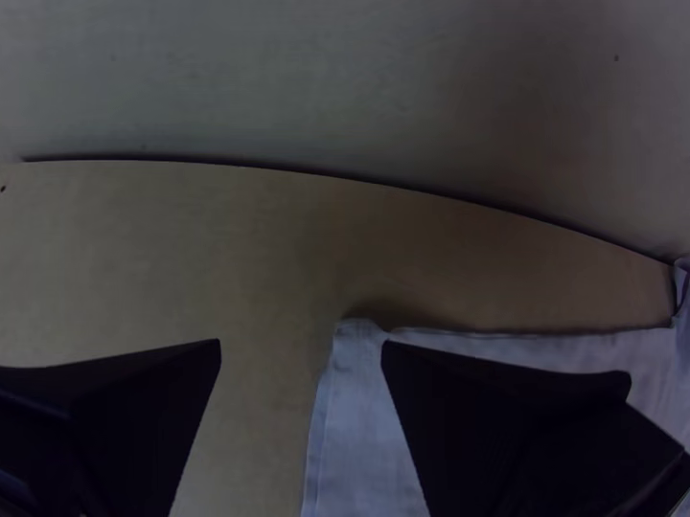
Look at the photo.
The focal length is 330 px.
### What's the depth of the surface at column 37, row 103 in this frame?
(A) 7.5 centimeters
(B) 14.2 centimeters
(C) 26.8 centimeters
B

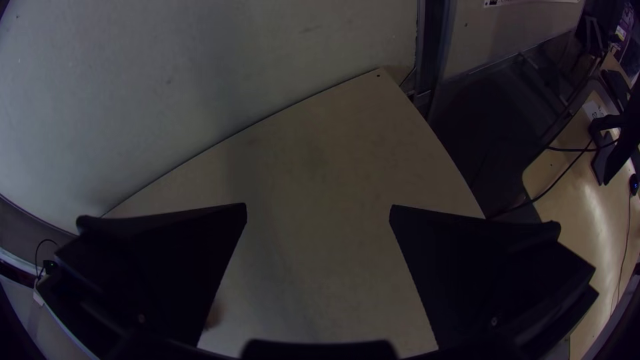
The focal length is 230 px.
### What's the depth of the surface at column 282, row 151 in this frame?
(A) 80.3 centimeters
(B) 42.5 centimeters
B

